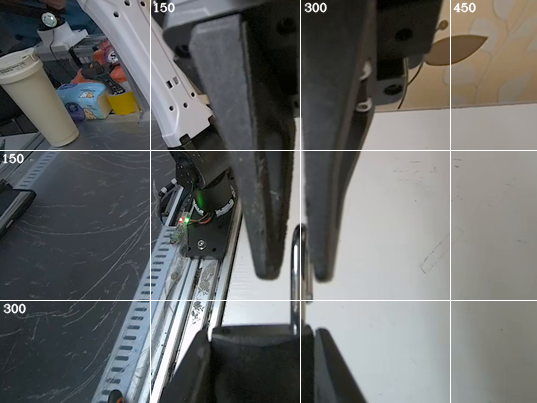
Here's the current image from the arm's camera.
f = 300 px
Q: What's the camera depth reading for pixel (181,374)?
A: 0.077 metres.
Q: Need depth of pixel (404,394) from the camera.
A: 0.322 metres.
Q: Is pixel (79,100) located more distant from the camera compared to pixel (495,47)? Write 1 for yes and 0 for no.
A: 1
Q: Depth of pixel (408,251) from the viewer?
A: 0.419 metres.
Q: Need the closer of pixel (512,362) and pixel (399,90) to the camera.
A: Pixel (399,90).
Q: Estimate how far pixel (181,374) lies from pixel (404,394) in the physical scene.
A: 0.325 metres.
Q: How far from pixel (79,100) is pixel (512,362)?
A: 0.916 metres.
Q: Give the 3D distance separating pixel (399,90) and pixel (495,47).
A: 0.651 metres.
